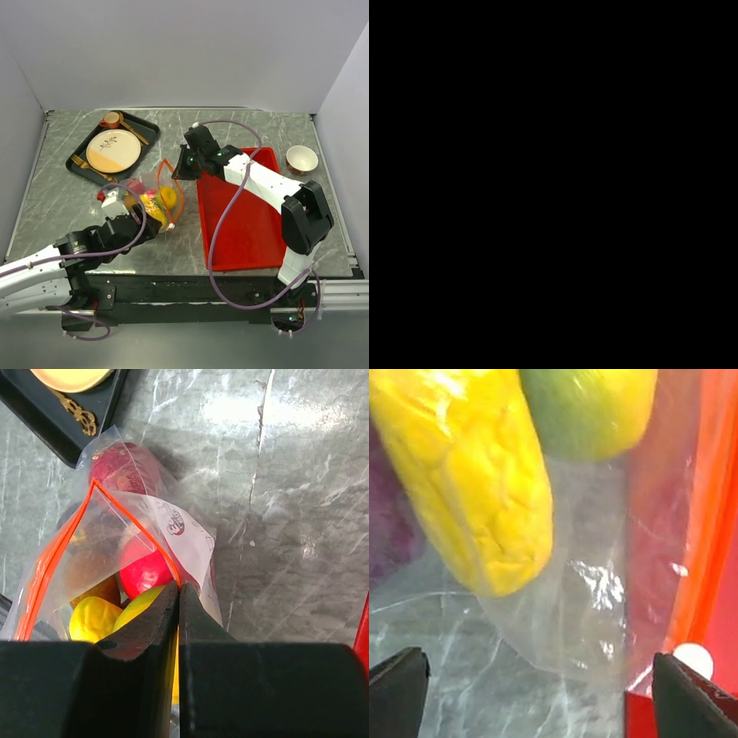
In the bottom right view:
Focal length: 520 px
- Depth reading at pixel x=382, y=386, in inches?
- Approx. 5.2 inches.
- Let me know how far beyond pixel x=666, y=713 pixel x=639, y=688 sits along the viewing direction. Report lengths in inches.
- Approx. 8.6 inches.
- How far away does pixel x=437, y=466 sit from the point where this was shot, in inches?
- Approx. 5.7 inches.
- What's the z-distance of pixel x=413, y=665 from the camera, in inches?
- Approx. 5.2 inches.
